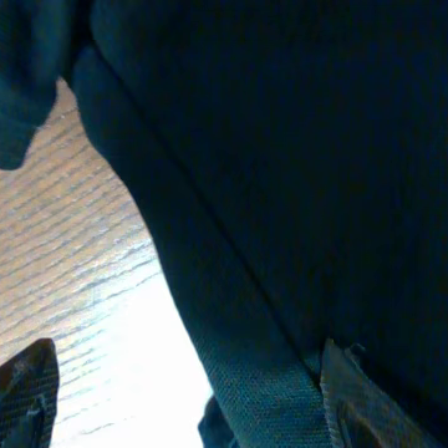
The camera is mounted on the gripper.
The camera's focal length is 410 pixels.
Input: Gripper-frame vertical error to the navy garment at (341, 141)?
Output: up by 44mm
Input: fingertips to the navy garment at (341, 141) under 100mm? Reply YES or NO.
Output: YES
